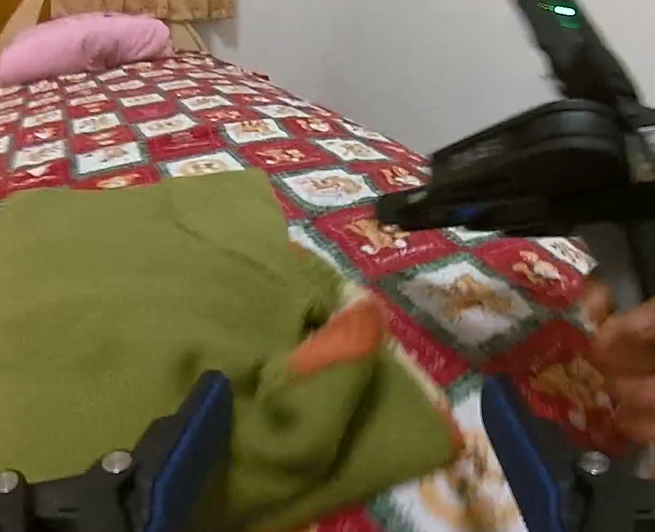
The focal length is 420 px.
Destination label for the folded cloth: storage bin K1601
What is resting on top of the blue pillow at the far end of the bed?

The pillow is pink rather than blue, and nothing is visible resting on top of it.

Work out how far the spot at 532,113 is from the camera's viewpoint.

Close to 0.125 m.

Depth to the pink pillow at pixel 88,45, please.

Its depth is about 0.910 m.

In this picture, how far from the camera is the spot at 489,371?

Maybe 0.212 m.

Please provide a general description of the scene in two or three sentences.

The photo shows a bed with a red and white covering, a pillow at its far end and a pale wall behind it. A green cloth with some orange at its edge lies in the foreground, near the gripper's dark jaws. On the right, a hand is partly visible beside a black device with a small green light.

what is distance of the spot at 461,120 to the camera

Close to 1.366 m.

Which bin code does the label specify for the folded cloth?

The label specifies bin K1601.

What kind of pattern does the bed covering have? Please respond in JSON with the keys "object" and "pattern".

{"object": "bed covering", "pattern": "checkered squares with printed figures"}

